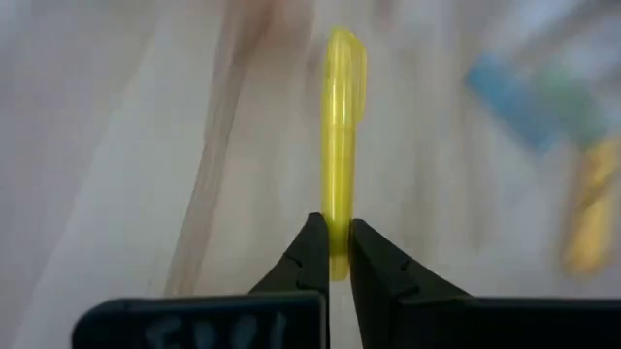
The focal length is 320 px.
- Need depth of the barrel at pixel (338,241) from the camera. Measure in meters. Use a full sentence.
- The camera sees the barrel at pixel (338,241) at a depth of 0.097m.
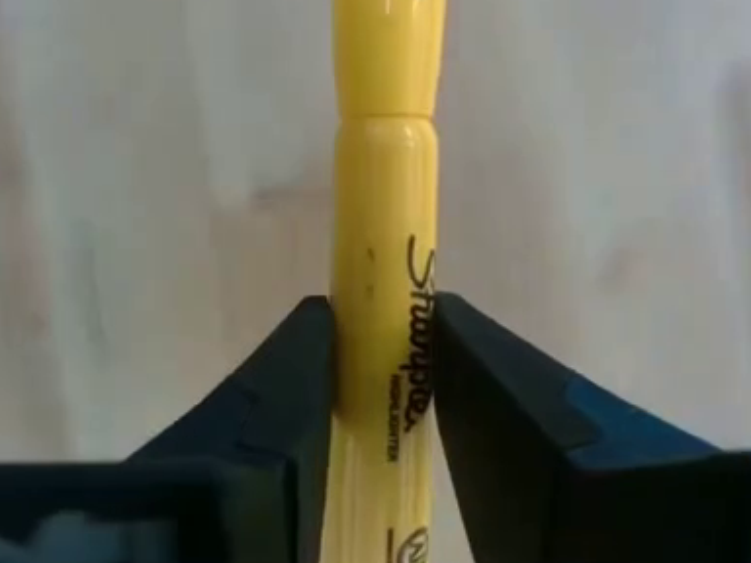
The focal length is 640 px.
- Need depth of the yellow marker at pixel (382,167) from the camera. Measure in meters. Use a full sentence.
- The camera sees the yellow marker at a depth of 0.092m.
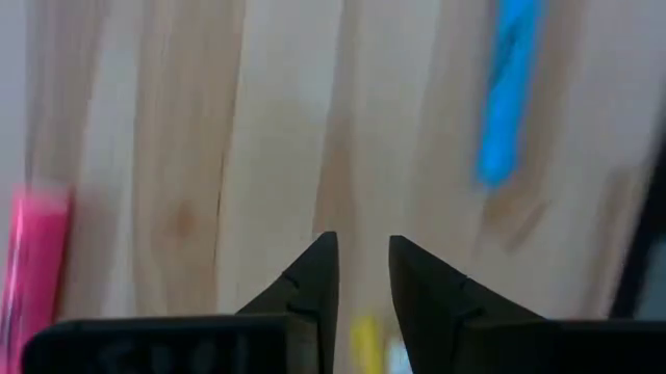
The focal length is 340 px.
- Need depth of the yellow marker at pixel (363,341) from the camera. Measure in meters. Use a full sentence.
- The camera sees the yellow marker at pixel (363,341) at a depth of 0.188m.
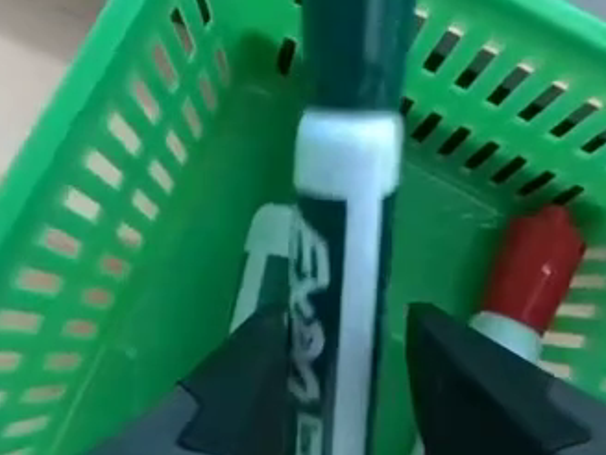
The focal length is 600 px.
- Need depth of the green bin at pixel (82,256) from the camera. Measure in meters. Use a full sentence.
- The camera sees the green bin at pixel (82,256) at a depth of 0.104m.
